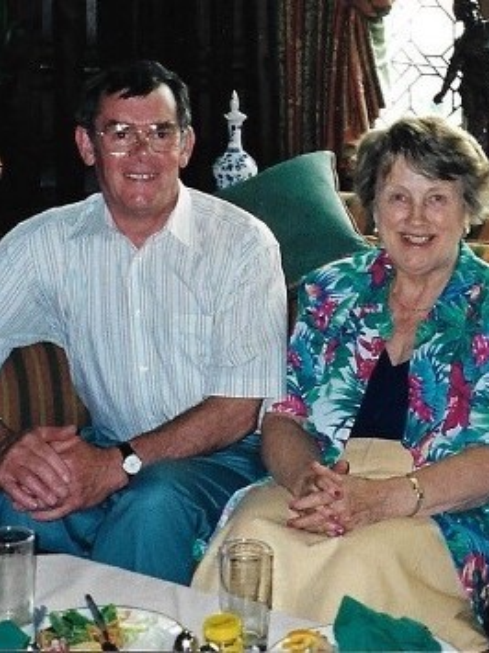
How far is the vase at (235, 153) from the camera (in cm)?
432.4
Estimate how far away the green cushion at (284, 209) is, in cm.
351.4
